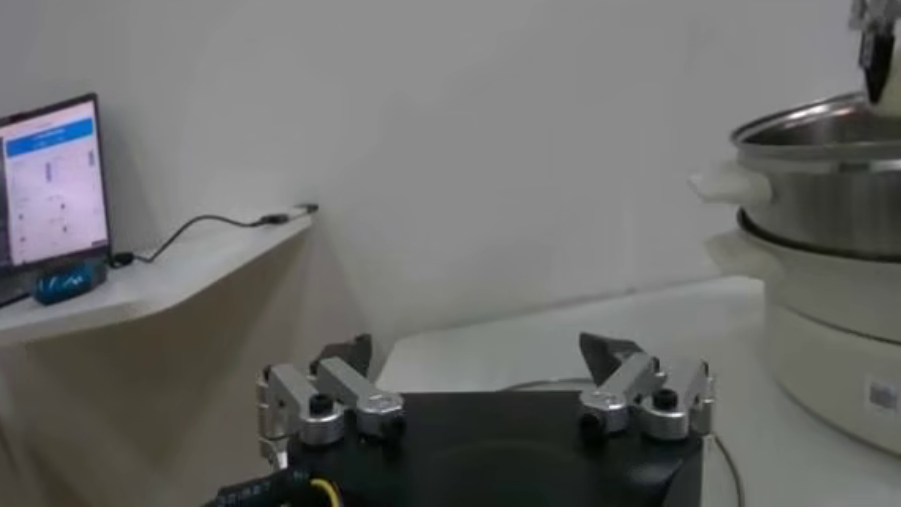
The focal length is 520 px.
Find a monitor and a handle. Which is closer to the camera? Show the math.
Monitor: at (22, 174), depth ~ 77.6 cm
Handle: at (731, 185), depth ~ 39.0 cm
Compare the depths: 39.0 < 77.6
Closer to the camera: handle
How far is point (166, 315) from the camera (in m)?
0.831
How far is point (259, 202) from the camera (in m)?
0.768
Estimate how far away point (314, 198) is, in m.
0.753
